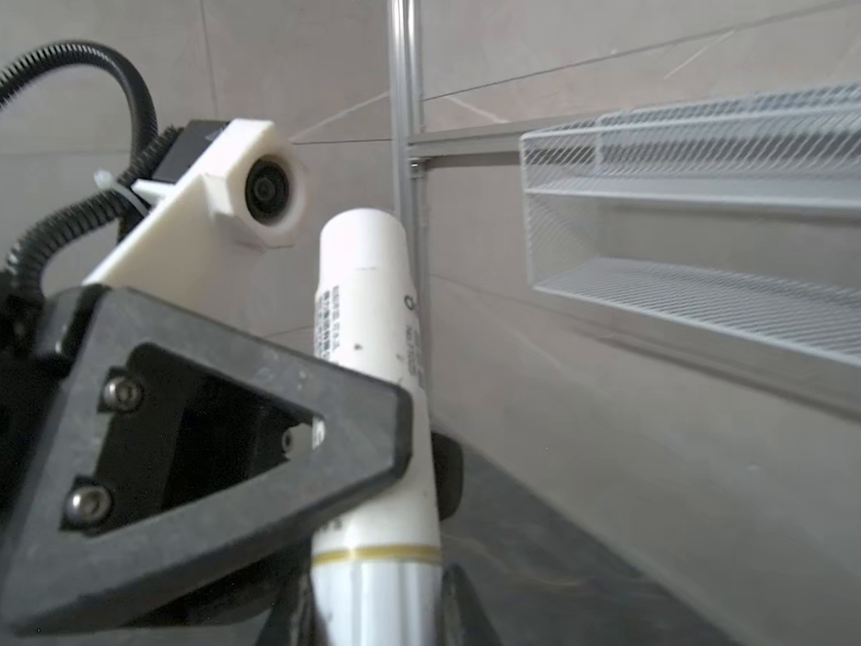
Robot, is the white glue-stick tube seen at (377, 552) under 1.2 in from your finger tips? Yes.
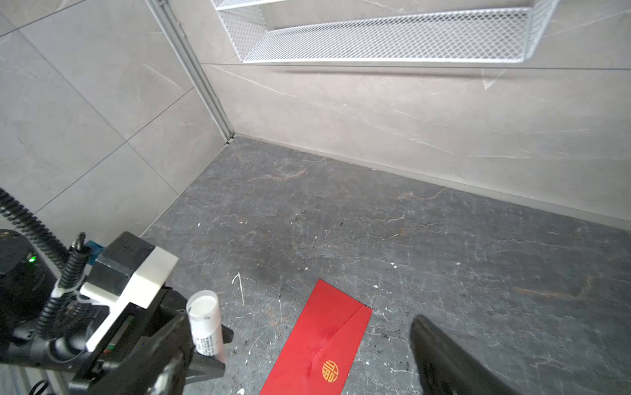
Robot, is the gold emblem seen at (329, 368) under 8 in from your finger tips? No.
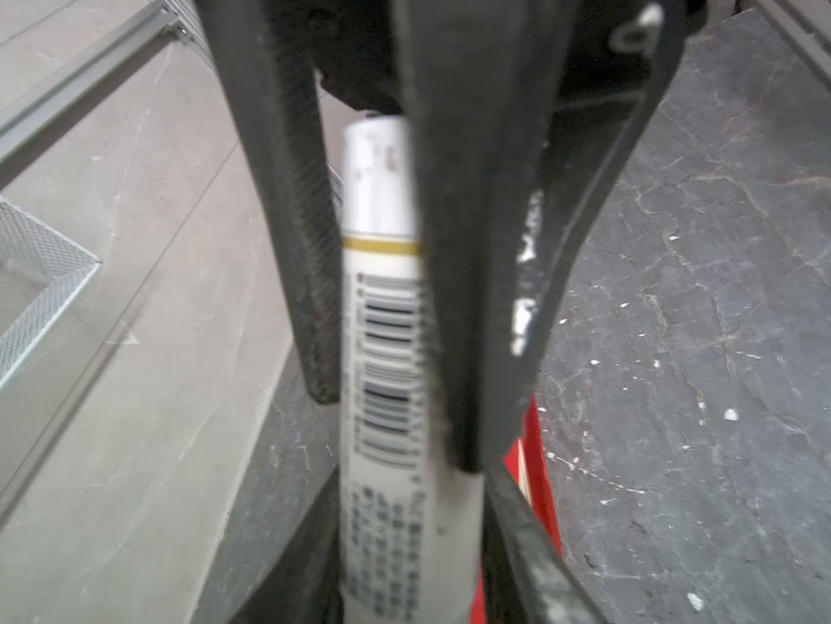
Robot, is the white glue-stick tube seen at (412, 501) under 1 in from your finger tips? No.
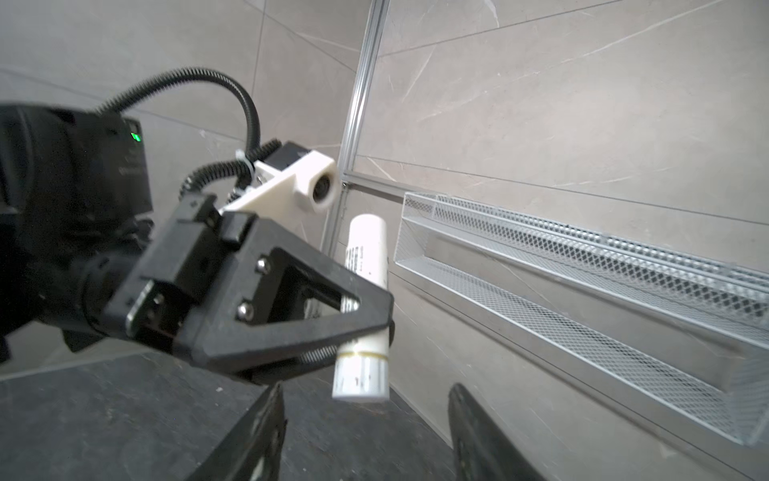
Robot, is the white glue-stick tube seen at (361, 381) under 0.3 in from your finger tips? No.
